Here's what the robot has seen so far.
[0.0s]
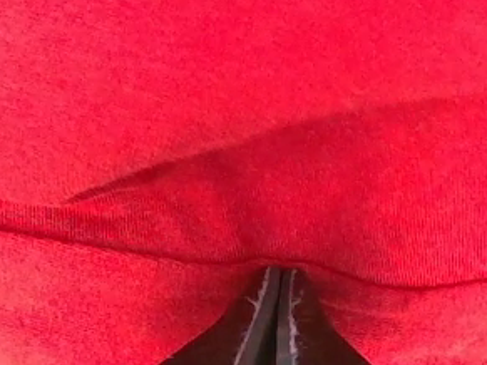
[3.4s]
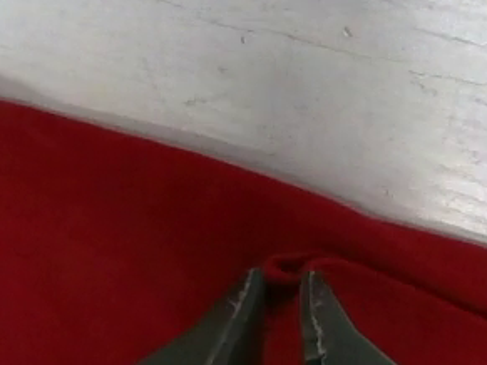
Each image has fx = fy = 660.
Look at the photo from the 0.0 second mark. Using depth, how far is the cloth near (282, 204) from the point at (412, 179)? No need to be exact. 27 mm.
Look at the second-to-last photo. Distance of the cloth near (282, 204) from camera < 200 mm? Yes.
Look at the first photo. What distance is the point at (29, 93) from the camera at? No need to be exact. 118 mm.
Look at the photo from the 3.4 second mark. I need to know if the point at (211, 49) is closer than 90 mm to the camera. No.
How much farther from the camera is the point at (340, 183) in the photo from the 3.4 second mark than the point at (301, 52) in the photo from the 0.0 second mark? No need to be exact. 57 mm.
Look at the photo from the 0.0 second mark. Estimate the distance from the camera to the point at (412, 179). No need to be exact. 127 mm.
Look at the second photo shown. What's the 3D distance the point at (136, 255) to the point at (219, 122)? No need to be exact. 43 mm.
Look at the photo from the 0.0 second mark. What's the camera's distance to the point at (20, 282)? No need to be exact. 139 mm.
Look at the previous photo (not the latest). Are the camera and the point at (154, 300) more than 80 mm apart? Yes.
